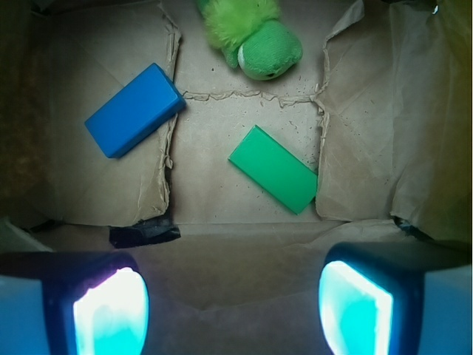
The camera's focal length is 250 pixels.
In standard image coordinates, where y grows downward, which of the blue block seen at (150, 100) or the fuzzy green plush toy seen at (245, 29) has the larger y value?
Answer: The blue block
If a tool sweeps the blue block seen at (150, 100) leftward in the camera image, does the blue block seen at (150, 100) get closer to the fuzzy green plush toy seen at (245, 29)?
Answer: No
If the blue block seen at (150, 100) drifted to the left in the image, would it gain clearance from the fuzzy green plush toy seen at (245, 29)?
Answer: Yes
